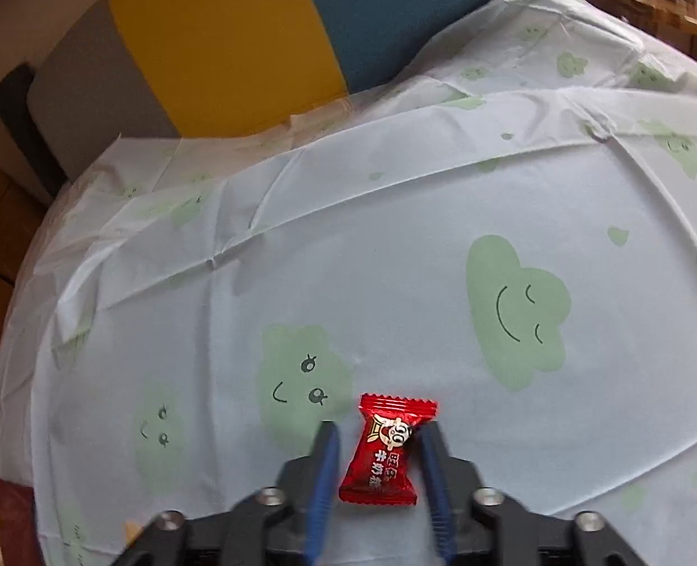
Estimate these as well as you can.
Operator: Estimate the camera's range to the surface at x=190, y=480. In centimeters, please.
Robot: 13.5 cm.
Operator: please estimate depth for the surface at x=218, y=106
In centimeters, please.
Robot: 63.1 cm.
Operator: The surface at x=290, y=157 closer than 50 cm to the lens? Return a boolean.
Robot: True
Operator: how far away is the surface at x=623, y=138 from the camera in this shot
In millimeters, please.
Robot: 152 mm.
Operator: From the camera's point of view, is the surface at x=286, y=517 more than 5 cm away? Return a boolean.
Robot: True
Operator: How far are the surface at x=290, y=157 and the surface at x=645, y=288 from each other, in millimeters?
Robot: 226 mm.
